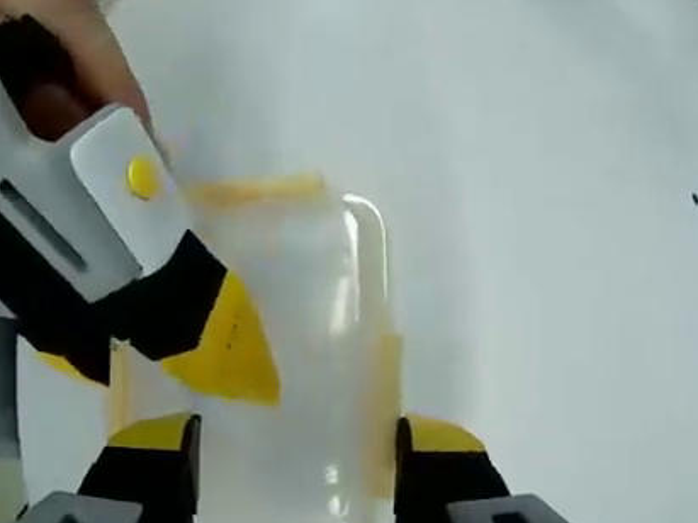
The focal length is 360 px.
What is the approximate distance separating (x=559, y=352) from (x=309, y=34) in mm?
291

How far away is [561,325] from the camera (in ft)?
0.620

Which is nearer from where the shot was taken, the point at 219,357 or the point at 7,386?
the point at 219,357

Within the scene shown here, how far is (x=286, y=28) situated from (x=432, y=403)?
299 millimetres

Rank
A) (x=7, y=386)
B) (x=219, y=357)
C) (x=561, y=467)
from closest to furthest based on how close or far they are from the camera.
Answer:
(x=219, y=357) < (x=561, y=467) < (x=7, y=386)

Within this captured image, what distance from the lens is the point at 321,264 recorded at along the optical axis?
20.5 cm

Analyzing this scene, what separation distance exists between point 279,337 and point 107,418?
13.6 centimetres

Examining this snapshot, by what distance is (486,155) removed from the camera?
0.217 metres

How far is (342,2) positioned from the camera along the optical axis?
10.33 inches

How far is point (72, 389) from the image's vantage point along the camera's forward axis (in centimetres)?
19.0

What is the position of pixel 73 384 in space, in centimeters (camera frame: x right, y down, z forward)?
(-19.3, 9.1, 19.2)

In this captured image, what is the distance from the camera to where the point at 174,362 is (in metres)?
0.072

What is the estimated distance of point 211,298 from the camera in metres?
0.069

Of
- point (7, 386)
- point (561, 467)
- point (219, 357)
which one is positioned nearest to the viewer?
point (219, 357)

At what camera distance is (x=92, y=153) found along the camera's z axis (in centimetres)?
3.8

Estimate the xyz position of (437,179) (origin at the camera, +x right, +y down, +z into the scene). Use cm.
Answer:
(5.6, -5.0, 21.4)

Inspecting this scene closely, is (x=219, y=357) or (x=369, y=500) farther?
(x=369, y=500)

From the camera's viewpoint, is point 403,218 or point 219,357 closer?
point 219,357

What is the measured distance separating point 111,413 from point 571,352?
0.971 ft

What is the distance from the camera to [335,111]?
23.0 cm

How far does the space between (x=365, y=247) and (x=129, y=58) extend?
0.300 meters

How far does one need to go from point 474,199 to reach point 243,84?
185 mm

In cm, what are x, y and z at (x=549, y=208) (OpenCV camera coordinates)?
(13.2, -3.4, 20.7)
